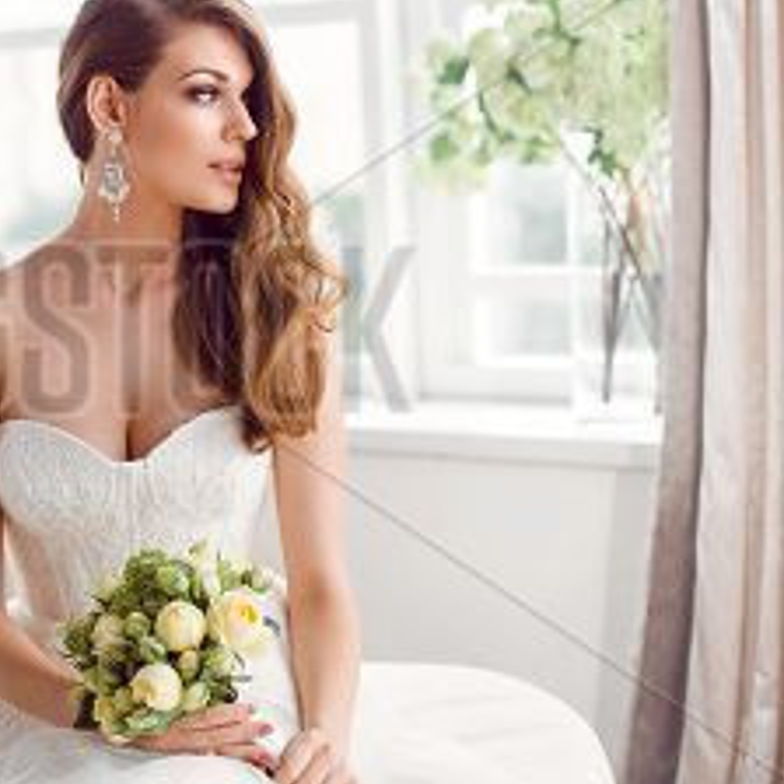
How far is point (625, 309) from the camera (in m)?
2.623
